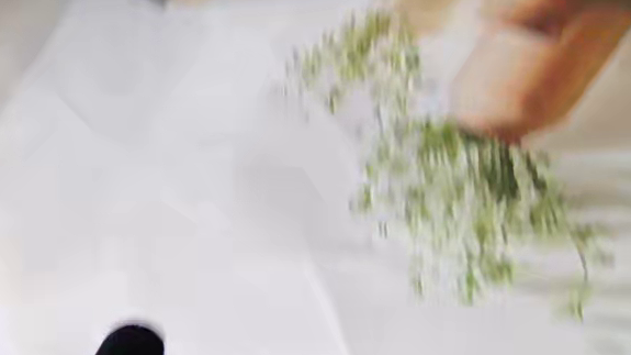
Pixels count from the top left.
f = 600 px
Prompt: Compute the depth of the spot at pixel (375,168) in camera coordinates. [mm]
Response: Approximately 445mm

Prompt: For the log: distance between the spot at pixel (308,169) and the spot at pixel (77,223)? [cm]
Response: Approximately 24.3cm

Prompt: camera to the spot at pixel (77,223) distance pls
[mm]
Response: Approximately 551mm

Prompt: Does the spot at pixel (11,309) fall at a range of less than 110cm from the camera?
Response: Yes

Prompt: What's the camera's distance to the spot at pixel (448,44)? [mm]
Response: Approximately 455mm

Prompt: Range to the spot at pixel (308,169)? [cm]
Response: Approximately 47.1cm

